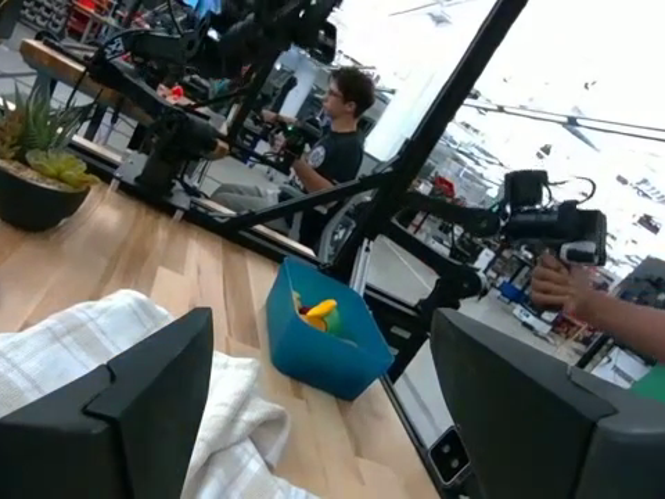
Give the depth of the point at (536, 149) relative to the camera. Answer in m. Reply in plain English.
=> Along the camera's viewing axis, the point at (536, 149) is 4.340 m out.
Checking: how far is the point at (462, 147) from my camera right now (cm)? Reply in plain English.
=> Seen from the camera, the point at (462, 147) lies at a depth of 451.4 cm.
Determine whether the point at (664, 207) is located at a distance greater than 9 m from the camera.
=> no
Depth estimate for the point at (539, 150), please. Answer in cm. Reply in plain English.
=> Along the camera's viewing axis, the point at (539, 150) is 433.4 cm out.
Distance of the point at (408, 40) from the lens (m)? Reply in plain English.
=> The distance from the camera to the point at (408, 40) is 4.217 m.
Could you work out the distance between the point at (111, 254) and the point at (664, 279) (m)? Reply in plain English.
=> A straight line from the point at (111, 254) to the point at (664, 279) would be 3.981 m long.
